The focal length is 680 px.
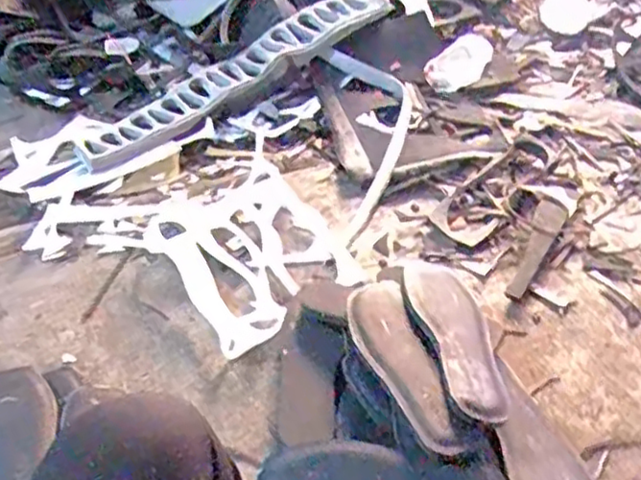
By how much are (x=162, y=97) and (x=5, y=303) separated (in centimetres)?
65.5

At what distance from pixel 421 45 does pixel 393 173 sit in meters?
0.419

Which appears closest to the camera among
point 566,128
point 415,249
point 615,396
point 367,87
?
point 615,396

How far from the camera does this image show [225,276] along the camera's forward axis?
3.237 feet

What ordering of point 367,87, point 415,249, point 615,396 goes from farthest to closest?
point 367,87 > point 415,249 > point 615,396

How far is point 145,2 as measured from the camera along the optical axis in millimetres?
1526

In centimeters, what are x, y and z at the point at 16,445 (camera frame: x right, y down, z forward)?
(-33.3, 22.5, 75.0)

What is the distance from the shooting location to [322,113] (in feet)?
4.254

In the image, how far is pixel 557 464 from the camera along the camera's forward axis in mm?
699

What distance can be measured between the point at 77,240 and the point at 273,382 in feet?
1.415

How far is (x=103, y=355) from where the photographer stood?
34.64 inches

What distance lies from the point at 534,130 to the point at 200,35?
826 mm

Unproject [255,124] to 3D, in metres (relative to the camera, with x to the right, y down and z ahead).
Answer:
(-0.121, -0.216, 1.280)

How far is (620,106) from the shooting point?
4.001 ft

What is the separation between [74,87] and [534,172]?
953 millimetres

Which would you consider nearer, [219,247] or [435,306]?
[435,306]

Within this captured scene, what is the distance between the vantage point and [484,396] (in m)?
0.710

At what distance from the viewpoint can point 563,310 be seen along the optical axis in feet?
2.944

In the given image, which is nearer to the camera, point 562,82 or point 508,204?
point 508,204

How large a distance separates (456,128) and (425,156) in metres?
0.114

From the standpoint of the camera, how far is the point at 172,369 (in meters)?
0.883

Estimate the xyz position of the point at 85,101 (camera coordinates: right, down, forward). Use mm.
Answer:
(-490, -289, 1428)
